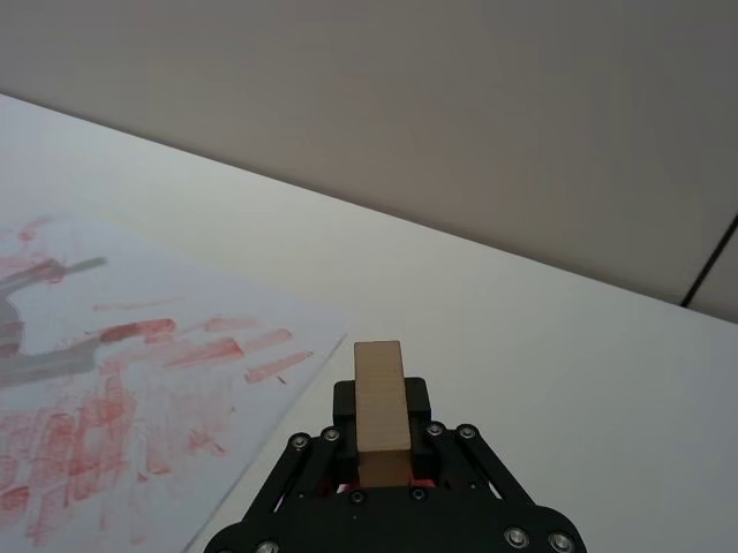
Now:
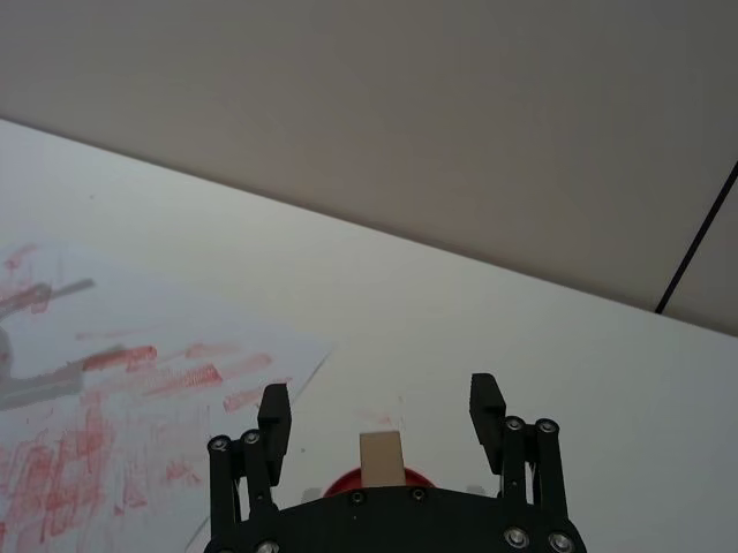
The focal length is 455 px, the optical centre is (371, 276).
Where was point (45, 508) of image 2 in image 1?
[68, 474]
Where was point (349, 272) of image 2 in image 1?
[367, 252]
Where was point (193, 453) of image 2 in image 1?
[215, 423]
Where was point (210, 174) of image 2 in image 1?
[223, 155]
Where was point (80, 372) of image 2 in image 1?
[97, 343]
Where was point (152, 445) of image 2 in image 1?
[174, 414]
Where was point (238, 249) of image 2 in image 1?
[253, 227]
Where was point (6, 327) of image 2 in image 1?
[19, 300]
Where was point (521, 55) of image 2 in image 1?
[547, 35]
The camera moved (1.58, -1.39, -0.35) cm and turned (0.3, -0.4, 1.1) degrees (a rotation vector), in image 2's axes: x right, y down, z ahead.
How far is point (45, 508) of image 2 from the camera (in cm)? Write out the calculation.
In image 1: (68, 474)
Lens distortion: small
Corrected for the turn = (68, 474) rotated by (-0.3, 0.4, -1.1) degrees = (76, 482)
Disparity in x = 76 - 45 = 31 px
Pixels from centre = 76 - 371 = -295 px
Depth = (focal length · move right - pixels from centre · move ahead) / disparity = (455 · 1.58 - (-295) · (-0.35)) / 31 = (718.9 - 103.25) / 31 = 615.65 / 31 = 19.9 cm
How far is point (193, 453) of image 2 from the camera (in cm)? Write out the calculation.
In image 1: (215, 423)
Lens distortion: small
Corrected for the turn = (215, 423) rotated by (-0.3, 0.4, -1.1) degrees = (221, 428)
Disparity in x = 221 - 193 = 28 px
Pixels from centre = 221 - 371 = -150 px
Depth = (focal length · move right - pixels from centre · move ahead) / disparity = (455 · 1.58 - (-150) · (-0.35)) / 28 = (718.9 - 52.5) / 28 = 666.4 / 28 = 23.8 cm
